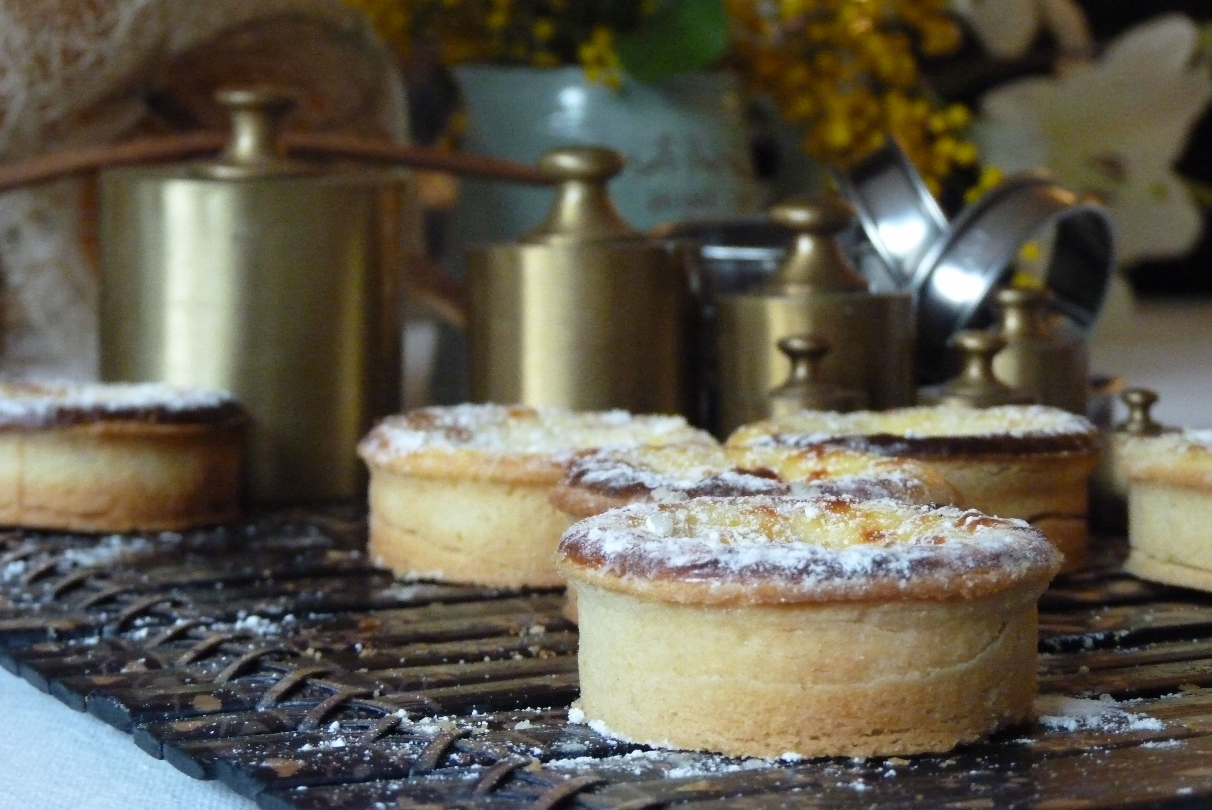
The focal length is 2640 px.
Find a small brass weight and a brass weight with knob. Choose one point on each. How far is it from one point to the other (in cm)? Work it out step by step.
Small brass weight: at (580, 305), depth ≈ 68.4 cm
Brass weight with knob: at (264, 294), depth ≈ 69.9 cm
Offset across the image ≈ 8.4 cm
Depth offset = 69.9 − 68.4 = 1.5 cm
Straight-line distance = √(offset across the image² + depth offset²) = √(8.4² + 1.5²) = 8.5 cm
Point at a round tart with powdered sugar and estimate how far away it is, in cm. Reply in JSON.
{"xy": [805, 624], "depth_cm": 48.6}
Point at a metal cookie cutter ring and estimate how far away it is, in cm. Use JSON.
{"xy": [998, 249], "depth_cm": 69.3}
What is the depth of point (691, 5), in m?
0.817
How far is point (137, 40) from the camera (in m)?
0.763
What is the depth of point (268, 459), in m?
0.703
